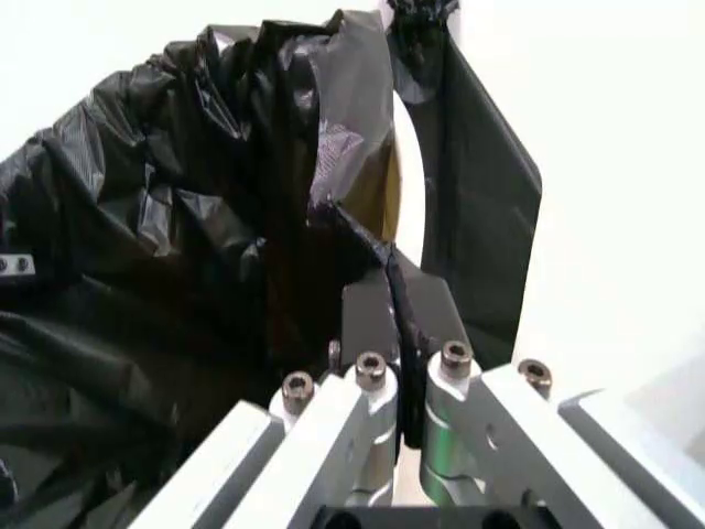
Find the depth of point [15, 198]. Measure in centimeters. Its depth is about 21.5 centimeters.
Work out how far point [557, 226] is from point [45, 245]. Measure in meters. Roughly 0.445 meters in a straight line.
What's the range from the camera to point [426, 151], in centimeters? I'd estimate 36.1 centimeters.
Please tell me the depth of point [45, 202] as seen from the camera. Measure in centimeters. Depth: 22.1 centimeters.
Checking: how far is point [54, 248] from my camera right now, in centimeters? Looks like 22.2 centimeters.
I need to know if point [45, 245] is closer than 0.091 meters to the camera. No.
